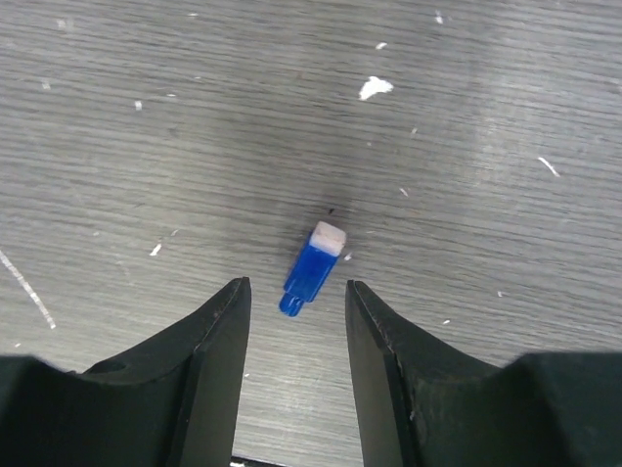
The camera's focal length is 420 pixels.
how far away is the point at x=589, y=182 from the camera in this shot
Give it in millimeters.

approximately 145 mm

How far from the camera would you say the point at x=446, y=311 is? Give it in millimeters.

approximately 171 mm

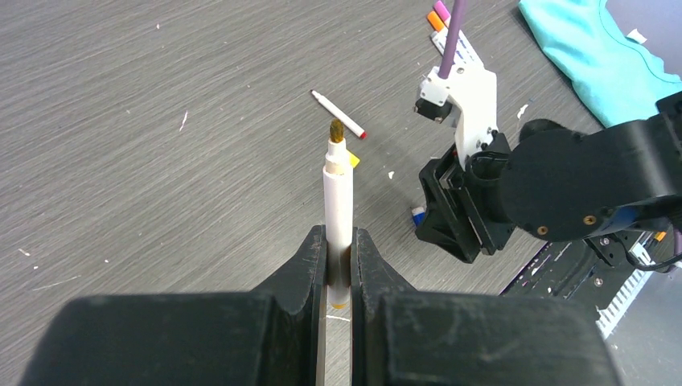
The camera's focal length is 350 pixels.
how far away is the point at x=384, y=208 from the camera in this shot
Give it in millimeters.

approximately 403 mm

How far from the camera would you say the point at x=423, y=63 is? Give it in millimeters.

approximately 475 mm

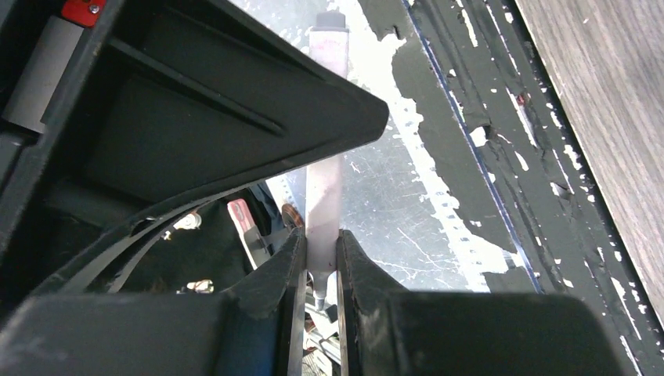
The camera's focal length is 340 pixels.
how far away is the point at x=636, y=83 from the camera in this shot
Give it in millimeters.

approximately 155 mm

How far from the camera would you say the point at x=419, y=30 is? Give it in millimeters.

approximately 241 mm

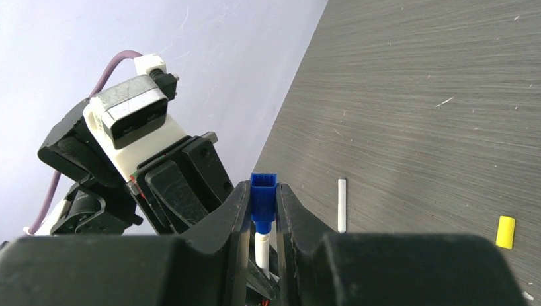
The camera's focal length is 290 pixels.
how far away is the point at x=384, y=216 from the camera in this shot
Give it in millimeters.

approximately 407 mm

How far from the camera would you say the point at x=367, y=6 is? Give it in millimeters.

approximately 605 mm

